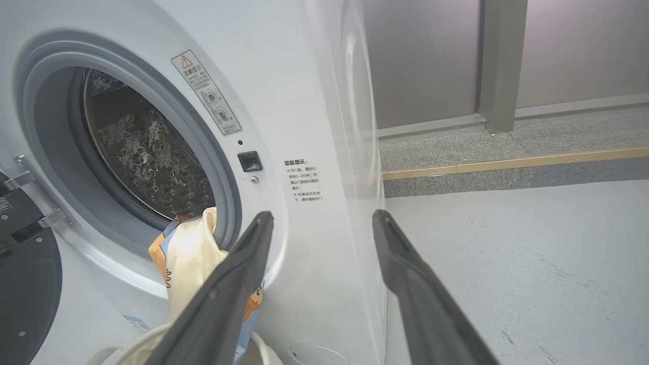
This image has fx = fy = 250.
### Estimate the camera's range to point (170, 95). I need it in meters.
Approx. 0.248 meters

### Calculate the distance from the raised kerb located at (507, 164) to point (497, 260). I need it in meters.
Approx. 0.372 meters

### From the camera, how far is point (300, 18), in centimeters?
Approx. 17.9 centimeters

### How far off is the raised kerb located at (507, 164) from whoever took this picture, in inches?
Approx. 33.1 inches

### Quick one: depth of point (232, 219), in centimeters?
Approx. 32.5 centimeters

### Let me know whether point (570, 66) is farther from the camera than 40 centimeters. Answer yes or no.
Yes

